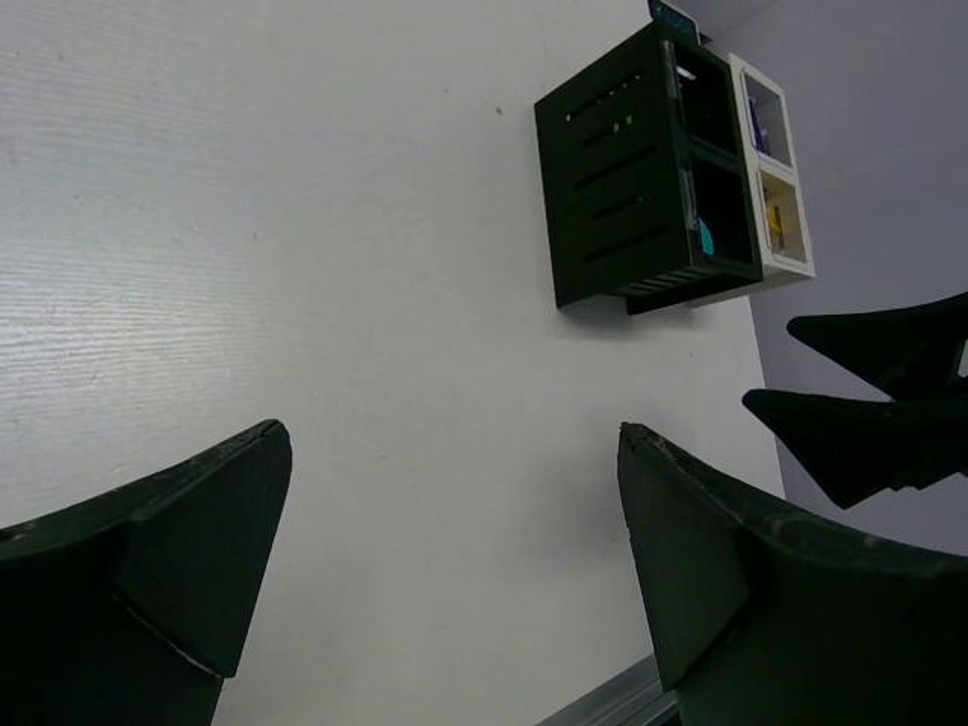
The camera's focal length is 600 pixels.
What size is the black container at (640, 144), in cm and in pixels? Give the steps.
Actual size ≈ 22.1 cm
Edges: (624, 42), (662, 306)
Size in the image = √((662 - 624)² + (306 - 42)²) = 267 px
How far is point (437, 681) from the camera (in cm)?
38.3
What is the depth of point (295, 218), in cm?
36.9
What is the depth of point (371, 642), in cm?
35.9
